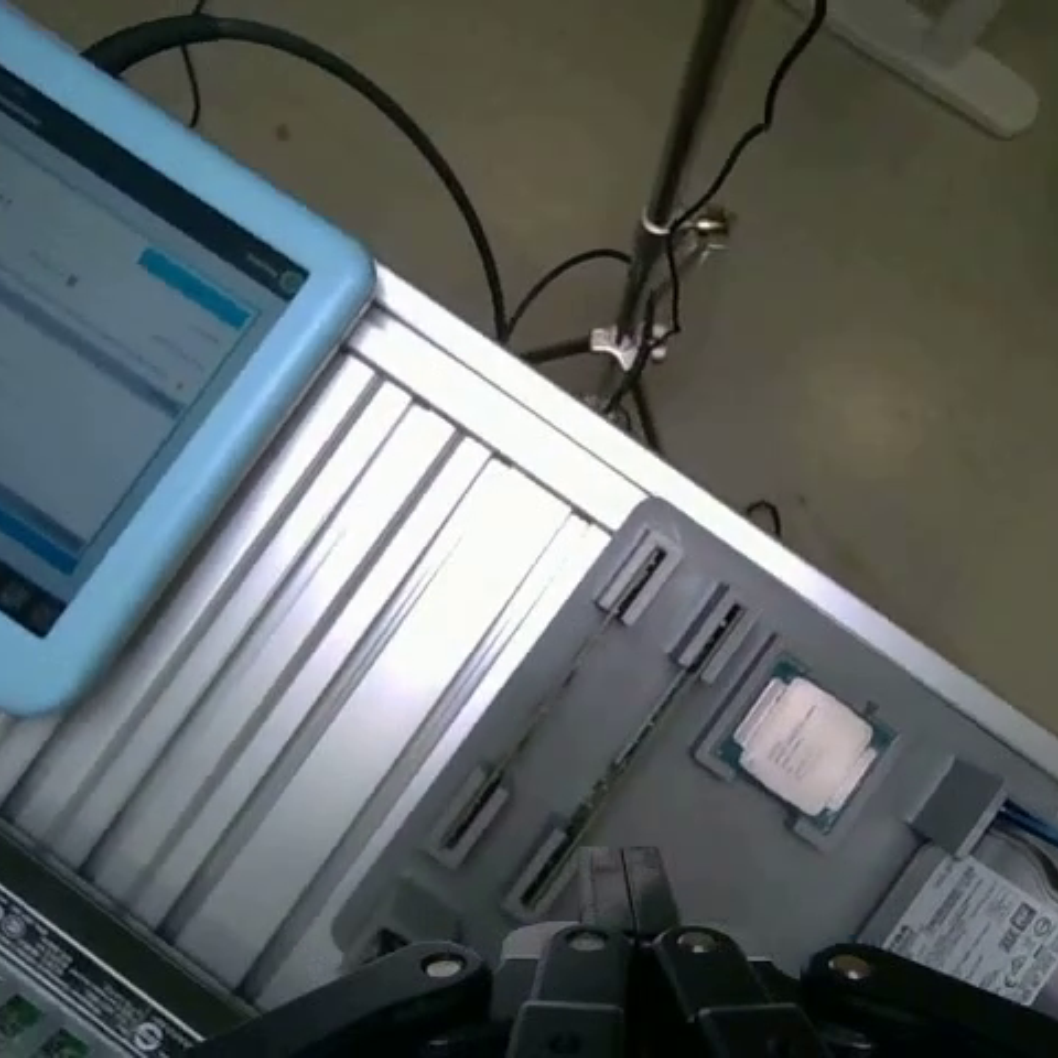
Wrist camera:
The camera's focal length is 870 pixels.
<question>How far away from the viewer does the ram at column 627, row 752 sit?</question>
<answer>about 330mm</answer>
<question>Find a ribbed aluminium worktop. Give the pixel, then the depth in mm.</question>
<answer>column 400, row 554, 351mm</answer>
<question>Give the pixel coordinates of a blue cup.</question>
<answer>blue cup not found</answer>
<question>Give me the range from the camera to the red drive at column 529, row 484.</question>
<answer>not in this picture</answer>
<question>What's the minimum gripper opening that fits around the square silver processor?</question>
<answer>about 51mm</answer>
